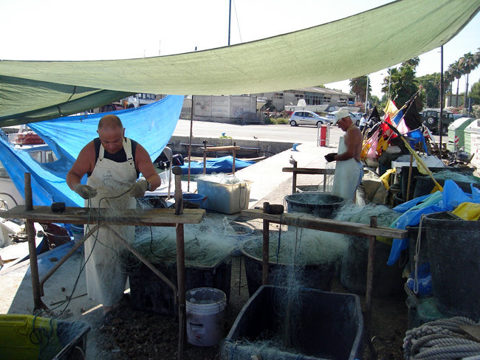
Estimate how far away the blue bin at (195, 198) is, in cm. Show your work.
Edges: (182, 195), (205, 199)
True size ≈ 38.6 cm
Apparent size = sqrt((205 - 182)^2 + (199 - 195)^2) = 23 px
Focal length ≈ 390 px
Depth = focal length * true size / apparent size = 390 * 38.6 / 23 = 654.5 cm
